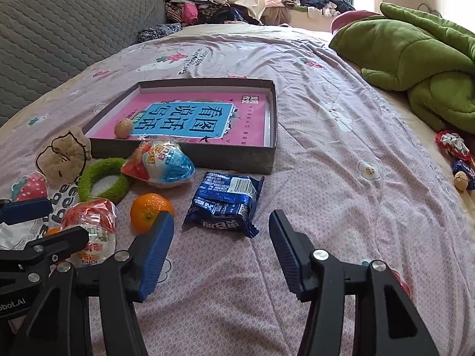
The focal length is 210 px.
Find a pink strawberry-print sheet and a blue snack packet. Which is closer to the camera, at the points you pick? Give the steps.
Pink strawberry-print sheet: pixel (354, 180), depth ≈ 21.3 cm
Blue snack packet: pixel (225, 201), depth ≈ 17.6 cm
Comparison: 17.6 < 21.3
Answer: blue snack packet
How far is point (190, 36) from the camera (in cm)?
85.9
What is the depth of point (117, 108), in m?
0.376
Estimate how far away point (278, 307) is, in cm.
12.5
